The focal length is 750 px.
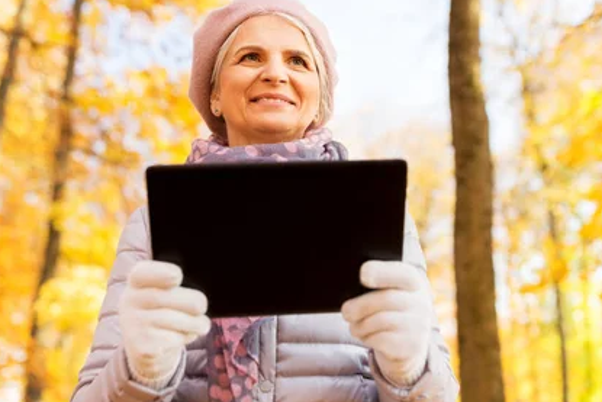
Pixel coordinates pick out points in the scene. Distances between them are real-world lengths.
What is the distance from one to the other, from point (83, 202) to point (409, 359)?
1072 cm

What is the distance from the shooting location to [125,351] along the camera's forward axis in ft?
5.34

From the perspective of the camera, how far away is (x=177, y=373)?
1699mm

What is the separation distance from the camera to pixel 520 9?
14.0 metres

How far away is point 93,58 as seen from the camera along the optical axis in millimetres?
11225

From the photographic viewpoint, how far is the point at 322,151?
2.00 metres

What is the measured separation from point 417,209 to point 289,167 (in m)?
26.2

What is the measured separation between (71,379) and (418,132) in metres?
13.9

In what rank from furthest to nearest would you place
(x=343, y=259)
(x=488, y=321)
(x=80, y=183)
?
(x=80, y=183) > (x=488, y=321) > (x=343, y=259)

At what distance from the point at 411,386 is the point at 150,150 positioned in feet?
24.1

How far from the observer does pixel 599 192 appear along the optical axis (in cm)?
596

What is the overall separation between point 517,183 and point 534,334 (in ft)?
39.3

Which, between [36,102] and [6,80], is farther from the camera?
[36,102]

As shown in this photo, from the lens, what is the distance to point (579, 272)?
7.84 meters

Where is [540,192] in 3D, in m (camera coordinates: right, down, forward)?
(4.16, -0.15, 12.95)

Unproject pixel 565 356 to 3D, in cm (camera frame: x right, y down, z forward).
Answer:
(754, 443, 2136)

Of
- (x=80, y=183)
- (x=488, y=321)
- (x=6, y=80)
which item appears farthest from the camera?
(x=80, y=183)

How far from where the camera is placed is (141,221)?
2.04 metres

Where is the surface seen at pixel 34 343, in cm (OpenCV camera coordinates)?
(-398, 212, 1137)

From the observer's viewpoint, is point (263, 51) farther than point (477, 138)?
No

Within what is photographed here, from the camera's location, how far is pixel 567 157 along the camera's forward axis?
6298mm

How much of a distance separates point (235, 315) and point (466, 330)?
519cm

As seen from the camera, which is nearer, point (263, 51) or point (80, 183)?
point (263, 51)
